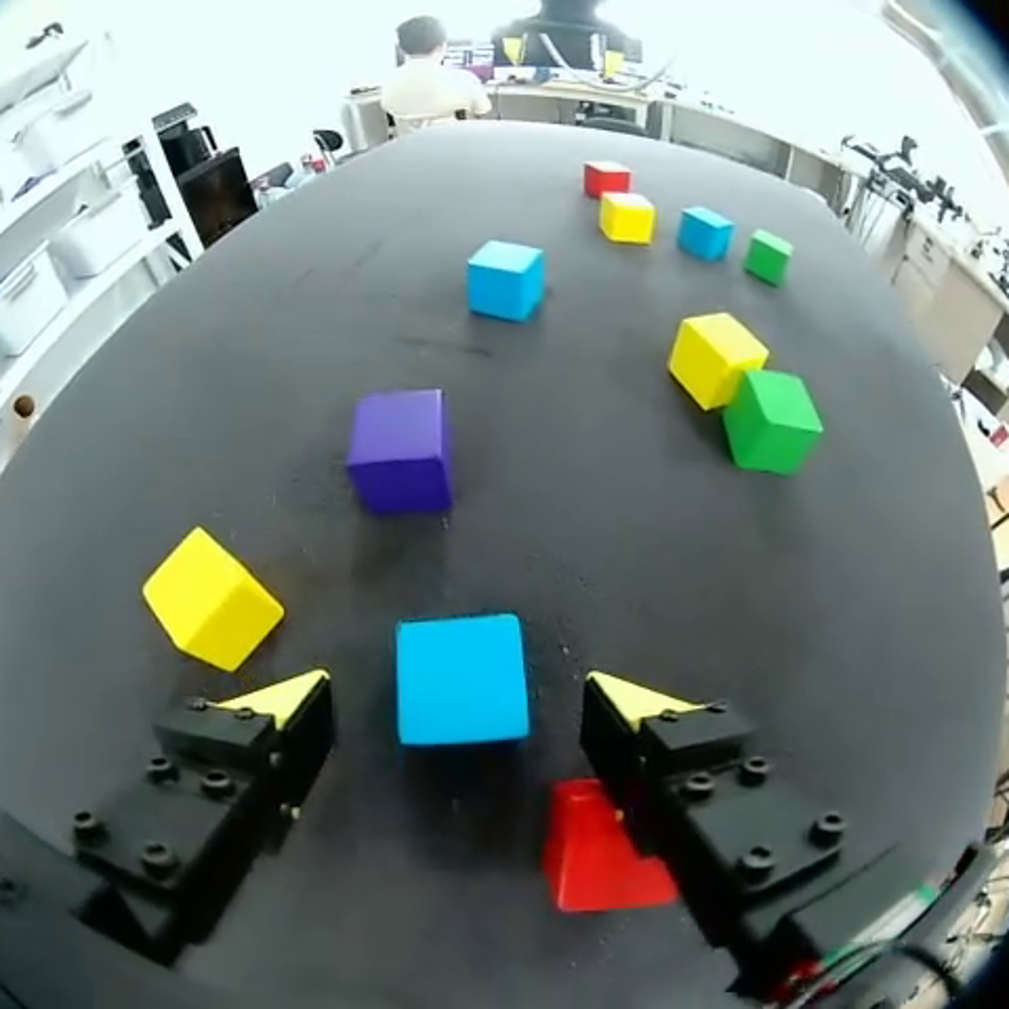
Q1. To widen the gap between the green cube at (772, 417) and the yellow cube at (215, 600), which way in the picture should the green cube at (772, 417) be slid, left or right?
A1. right

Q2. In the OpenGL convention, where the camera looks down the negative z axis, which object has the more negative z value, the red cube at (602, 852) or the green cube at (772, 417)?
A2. the green cube

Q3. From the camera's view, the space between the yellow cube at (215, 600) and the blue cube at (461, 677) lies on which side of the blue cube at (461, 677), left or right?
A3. left

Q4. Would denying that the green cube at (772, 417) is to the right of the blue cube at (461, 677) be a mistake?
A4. yes

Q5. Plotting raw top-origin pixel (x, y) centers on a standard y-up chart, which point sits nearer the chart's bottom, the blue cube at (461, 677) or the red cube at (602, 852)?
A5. the blue cube

